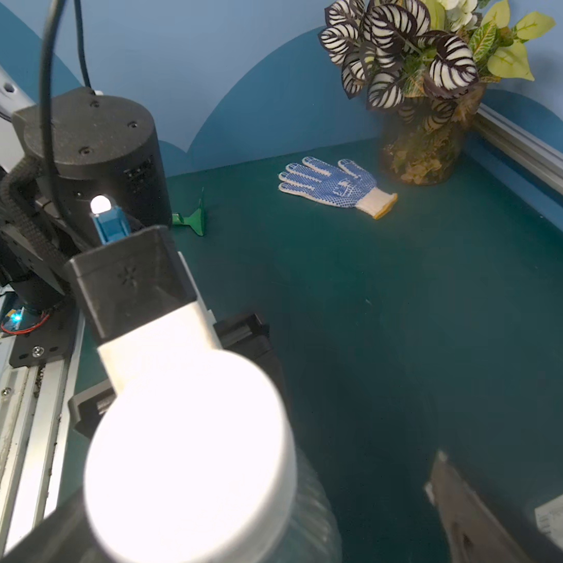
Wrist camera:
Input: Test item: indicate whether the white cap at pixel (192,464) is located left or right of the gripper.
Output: Going by the photo, left.
